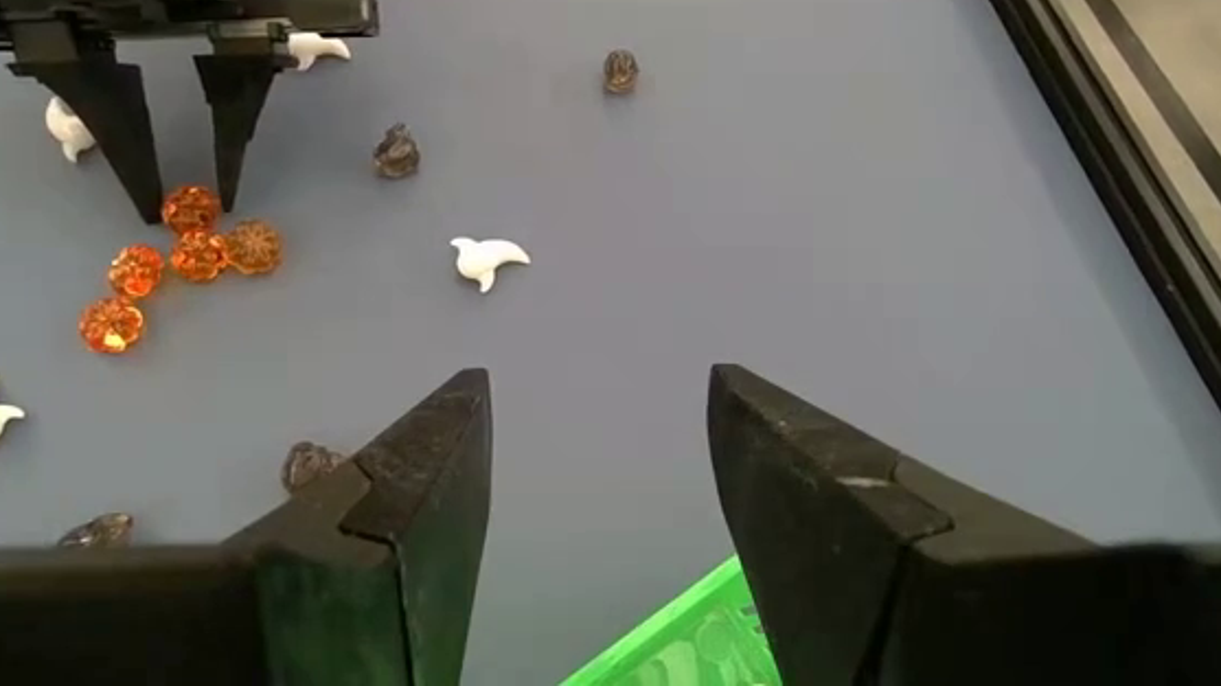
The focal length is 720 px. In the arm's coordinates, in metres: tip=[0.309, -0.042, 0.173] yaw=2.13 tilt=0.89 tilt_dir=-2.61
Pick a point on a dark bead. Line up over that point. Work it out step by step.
Dark bead: at (101, 531)
Where the gripper would land: (536, 585)
Gap right in the picture ≈ -0.156 m
Gap up in the picture ≈ 0.014 m
Picture right, in the arm's axes = (cos(yaw), sin(yaw)) = (cos(2.13), sin(2.13)) = (-0.531, 0.848)
Picture up, in the arm's axes = (-sin(yaw), cos(yaw)) = (-0.848, -0.531)
Move = gap right * picture right + gap up * picture up = -0.156 * (-0.531, 0.848) + 0.014 * (-0.848, -0.531) = (0.071, -0.140) m
Goal = tip + move = (0.309, -0.042) + (0.071, -0.140) = (0.380, -0.182) m
Length of the move = sqrt(0.071^2 + (-0.140)^2) = 0.157 m
Lined up already (within 0.02 m)? 0.157 >= 0.02, so no
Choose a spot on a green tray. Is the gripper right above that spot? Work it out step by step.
Green tray: at (724, 654)
Where the gripper would land: (536, 585)
Gap right in the picture ≈ 0.065 m
Gap up in the picture ≈ -0.022 m
Picture right, in the arm's axes = (cos(yaw), sin(yaw)) = (cos(2.13), sin(2.13)) = (-0.531, 0.848)
Picture up, in the arm's axes = (-sin(yaw), cos(yaw)) = (-0.848, -0.531)
Move = gap right * picture right + gap up * picture up = 0.065 * (-0.531, 0.848) + (-0.022) * (-0.848, -0.531) = (-0.016, 0.067) m
Goal = tip + move = (0.309, -0.042) + (-0.016, 0.067) = (0.293, 0.025) m
Length of the move = sqrt((-0.016)^2 + 0.067^2) = 0.069 m
Lined up (within 0.02 m)? 0.069 >= 0.02, so no
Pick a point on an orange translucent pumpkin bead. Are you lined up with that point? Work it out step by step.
Orange translucent pumpkin bead: at (253, 244)
Where the gripper would land: (536, 585)
Gap right in the picture ≈ -0.122 m
Gap up in the picture ≈ 0.132 m
Picture right, in the arm's axes = (cos(yaw), sin(yaw)) = (cos(2.13), sin(2.13)) = (-0.531, 0.848)
Picture up, in the arm's axes = (-sin(yaw), cos(yaw)) = (-0.848, -0.531)
Move = gap right * picture right + gap up * picture up = -0.122 * (-0.531, 0.848) + 0.132 * (-0.848, -0.531) = (-0.047, -0.174) m
Goal = tip + move = (0.309, -0.042) + (-0.047, -0.174) = (0.262, -0.216) m
Length of the move = sqrt((-0.047)^2 + (-0.174)^2) = 0.180 m
Lined up (within 0.02 m)? 0.180 >= 0.02, so no
